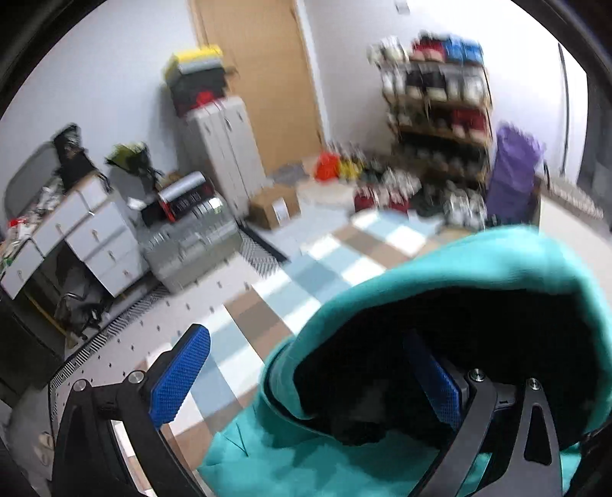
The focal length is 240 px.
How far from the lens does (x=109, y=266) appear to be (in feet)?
3.151

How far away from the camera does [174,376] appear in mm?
67

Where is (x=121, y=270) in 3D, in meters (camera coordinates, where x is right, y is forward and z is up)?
(-1.025, 1.014, -0.049)

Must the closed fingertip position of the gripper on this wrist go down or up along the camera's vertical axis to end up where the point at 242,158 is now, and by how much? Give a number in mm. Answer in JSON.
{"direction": "up", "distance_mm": 600}

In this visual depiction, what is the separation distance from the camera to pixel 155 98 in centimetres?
100.2

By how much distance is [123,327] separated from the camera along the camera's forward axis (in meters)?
0.918

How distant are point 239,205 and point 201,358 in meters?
1.307

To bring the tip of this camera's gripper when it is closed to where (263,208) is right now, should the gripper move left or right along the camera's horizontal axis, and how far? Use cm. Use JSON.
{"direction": "left", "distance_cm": 20.7}

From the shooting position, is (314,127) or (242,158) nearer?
(242,158)

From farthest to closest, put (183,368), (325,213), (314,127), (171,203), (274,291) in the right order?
(314,127), (325,213), (171,203), (274,291), (183,368)

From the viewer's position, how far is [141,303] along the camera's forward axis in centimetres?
101.3

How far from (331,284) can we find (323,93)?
1970 millimetres

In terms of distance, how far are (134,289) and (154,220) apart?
46.5cm

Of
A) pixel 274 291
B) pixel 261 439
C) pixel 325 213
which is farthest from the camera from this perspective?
pixel 325 213

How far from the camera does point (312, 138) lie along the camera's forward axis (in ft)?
6.439

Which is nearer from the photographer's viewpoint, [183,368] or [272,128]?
[183,368]

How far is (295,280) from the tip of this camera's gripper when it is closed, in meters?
0.235

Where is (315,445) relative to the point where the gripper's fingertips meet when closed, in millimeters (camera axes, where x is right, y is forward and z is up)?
(10, 47, -145)

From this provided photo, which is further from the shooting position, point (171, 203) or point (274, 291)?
point (171, 203)

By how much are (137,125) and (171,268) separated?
1001 millimetres

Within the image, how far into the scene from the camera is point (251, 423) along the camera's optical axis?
0.201 m

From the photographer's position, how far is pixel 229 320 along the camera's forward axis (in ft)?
1.089

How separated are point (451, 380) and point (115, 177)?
1621 mm

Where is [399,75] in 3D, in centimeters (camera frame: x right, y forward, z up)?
(49.0, 85.7, 96.1)

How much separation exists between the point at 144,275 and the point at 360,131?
71.61 inches

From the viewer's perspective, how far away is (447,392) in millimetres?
60

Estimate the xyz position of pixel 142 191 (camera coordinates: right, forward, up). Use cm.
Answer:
(-101.0, 115.3, 43.4)
